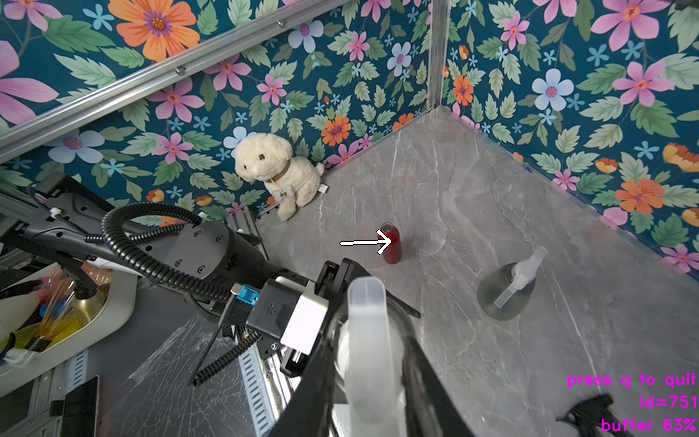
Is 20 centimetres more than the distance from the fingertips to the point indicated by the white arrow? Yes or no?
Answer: no
